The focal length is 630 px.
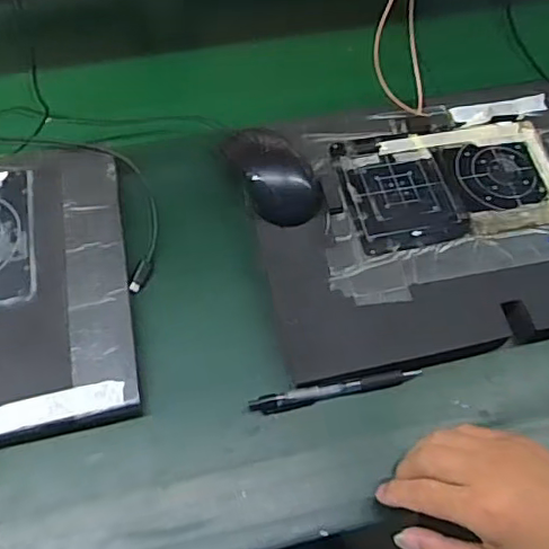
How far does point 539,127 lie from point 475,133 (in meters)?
0.065

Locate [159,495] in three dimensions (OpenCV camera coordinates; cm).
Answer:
(-8.5, 16.1, 48.7)

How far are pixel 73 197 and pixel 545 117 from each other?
46.3cm

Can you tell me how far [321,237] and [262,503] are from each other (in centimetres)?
22.0

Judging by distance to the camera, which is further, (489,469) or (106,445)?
(106,445)

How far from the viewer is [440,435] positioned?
0.456 m

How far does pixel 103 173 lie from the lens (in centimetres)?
58.0

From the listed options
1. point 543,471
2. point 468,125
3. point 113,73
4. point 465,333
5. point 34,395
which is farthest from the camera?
point 113,73

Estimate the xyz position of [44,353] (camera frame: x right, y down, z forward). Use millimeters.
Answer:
(-180, 60, 503)

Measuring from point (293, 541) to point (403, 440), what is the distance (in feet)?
0.376

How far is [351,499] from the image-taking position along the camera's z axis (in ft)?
1.589

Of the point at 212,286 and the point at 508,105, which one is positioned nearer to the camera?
the point at 212,286

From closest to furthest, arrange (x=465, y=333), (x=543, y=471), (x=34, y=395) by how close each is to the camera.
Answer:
(x=543, y=471)
(x=34, y=395)
(x=465, y=333)

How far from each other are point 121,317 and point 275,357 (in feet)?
0.429

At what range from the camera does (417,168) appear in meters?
0.599

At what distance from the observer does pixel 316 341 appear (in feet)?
1.744

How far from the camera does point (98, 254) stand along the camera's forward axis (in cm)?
54.8

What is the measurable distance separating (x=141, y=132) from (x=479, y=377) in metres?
0.380

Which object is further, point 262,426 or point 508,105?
point 508,105

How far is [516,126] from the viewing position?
2.043 ft

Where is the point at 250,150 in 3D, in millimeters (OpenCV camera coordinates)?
(-22, -116, 580)

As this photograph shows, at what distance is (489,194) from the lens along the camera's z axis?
1.942 ft

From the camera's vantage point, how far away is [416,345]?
21.08 inches
